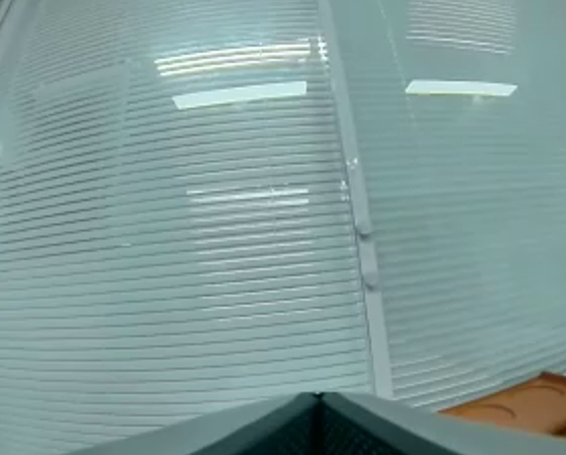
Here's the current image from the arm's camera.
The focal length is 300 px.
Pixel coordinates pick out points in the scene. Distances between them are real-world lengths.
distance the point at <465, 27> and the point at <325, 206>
Best guess: 65.8cm.

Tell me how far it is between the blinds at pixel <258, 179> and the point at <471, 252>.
Close to 45.7cm.

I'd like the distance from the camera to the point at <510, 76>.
The depth is 63.6cm.

